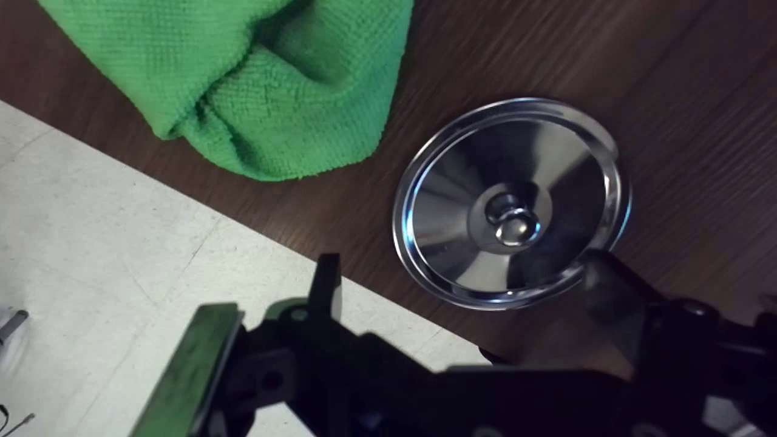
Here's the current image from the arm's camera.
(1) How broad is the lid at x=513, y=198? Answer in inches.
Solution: About 3.7 in
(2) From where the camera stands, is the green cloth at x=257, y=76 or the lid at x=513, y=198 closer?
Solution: The green cloth
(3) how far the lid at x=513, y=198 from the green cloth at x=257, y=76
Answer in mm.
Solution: About 108 mm
